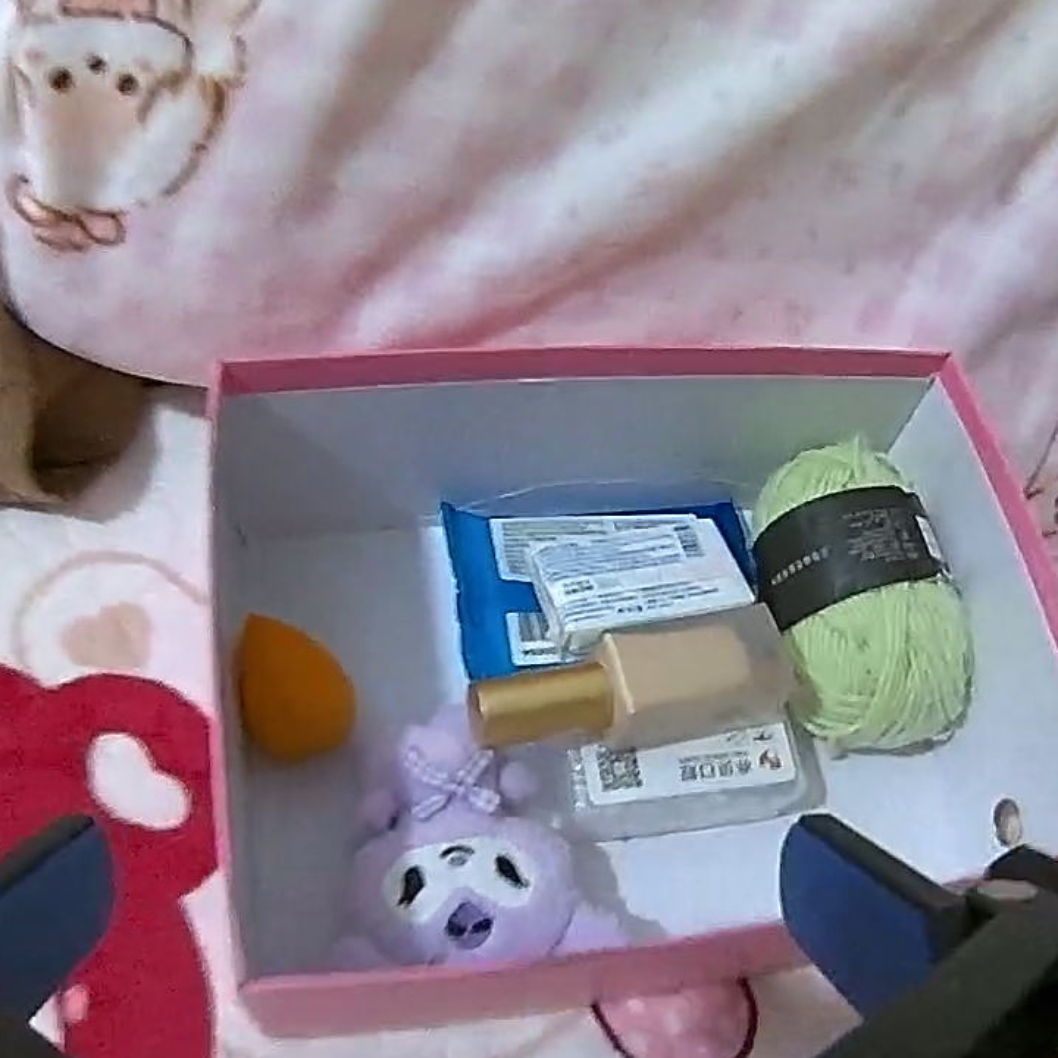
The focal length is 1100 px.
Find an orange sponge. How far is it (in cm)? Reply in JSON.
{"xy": [288, 685], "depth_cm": 37.8}
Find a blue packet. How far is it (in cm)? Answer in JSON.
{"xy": [491, 601], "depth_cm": 41.5}
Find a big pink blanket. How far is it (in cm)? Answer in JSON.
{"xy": [647, 33], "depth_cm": 35.0}
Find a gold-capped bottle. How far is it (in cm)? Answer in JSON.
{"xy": [639, 678], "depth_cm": 35.6}
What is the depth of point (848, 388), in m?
0.405
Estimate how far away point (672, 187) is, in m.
0.381
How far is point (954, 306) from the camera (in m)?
0.405
